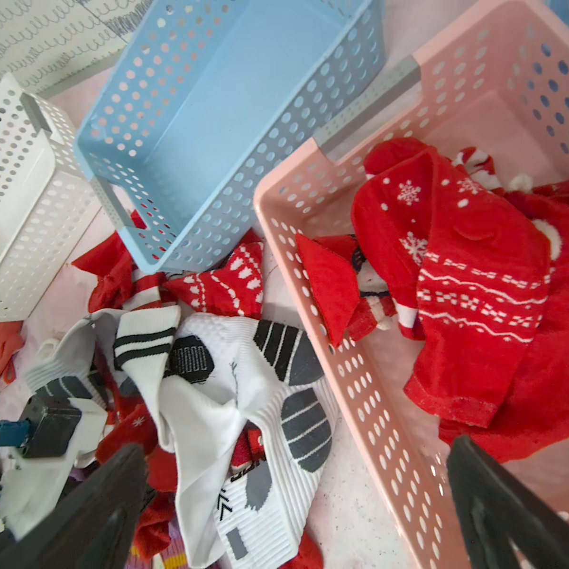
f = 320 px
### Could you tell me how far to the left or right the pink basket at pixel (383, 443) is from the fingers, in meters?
0.062 m to the right.

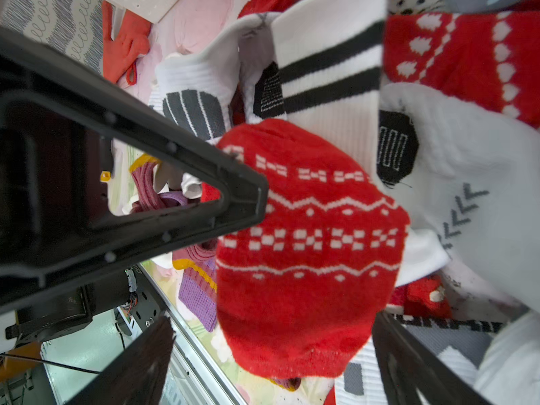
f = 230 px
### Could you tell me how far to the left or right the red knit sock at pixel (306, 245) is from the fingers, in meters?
0.015 m to the right.

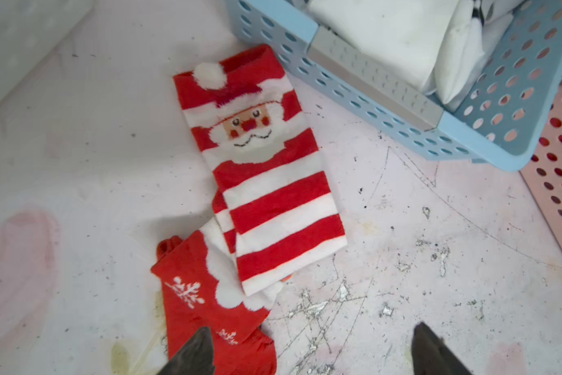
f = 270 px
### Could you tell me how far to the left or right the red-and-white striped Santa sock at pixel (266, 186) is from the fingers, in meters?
0.032 m to the left.

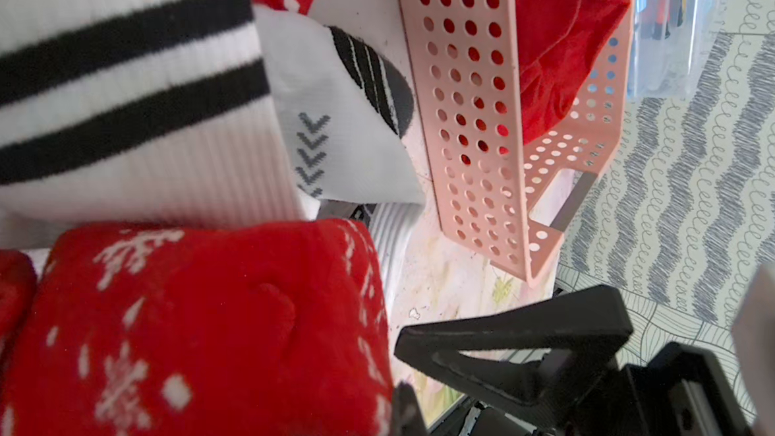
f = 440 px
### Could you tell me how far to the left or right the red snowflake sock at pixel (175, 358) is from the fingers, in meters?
0.044 m to the left.

